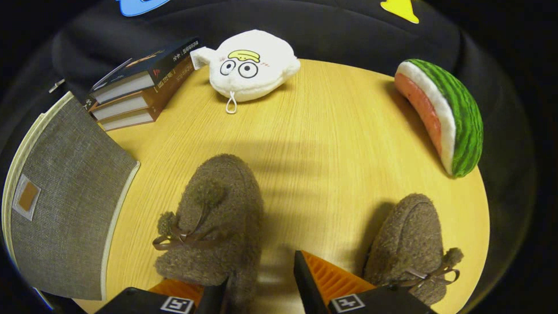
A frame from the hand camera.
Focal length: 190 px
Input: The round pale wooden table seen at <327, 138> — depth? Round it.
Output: 26 centimeters.
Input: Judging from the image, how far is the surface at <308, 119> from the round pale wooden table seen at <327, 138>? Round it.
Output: 5 centimeters.
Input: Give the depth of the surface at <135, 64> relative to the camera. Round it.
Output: 26 centimeters.
